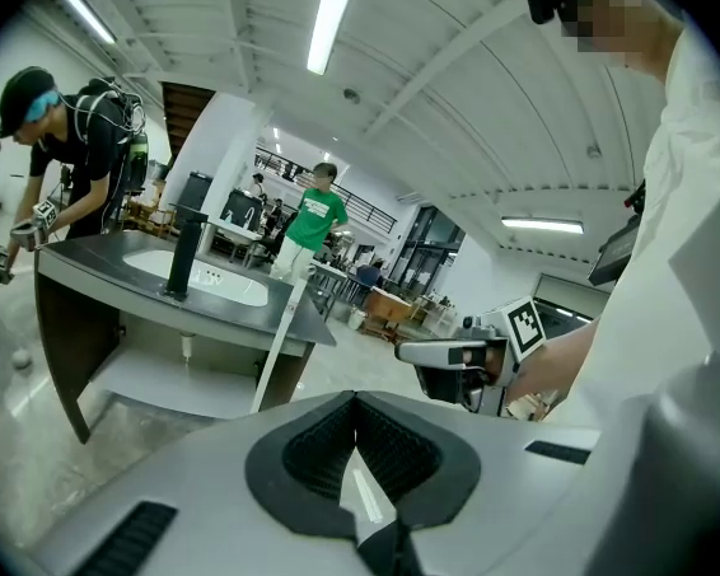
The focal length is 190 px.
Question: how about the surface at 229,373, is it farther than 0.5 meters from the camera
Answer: yes

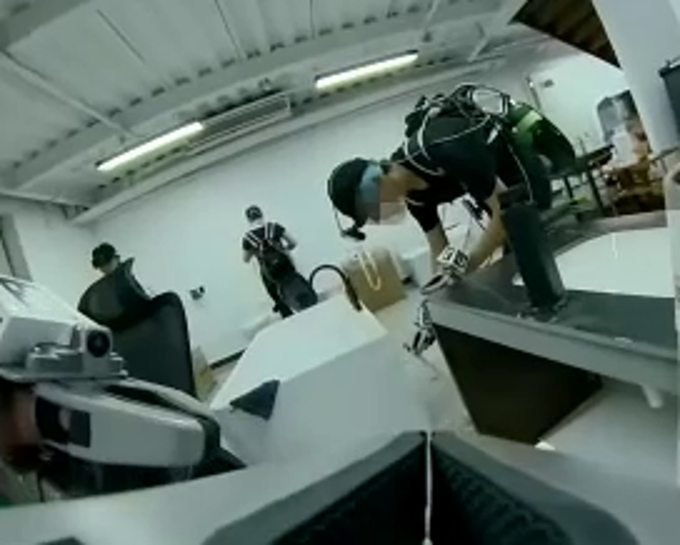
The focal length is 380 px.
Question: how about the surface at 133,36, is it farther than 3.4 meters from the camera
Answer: no

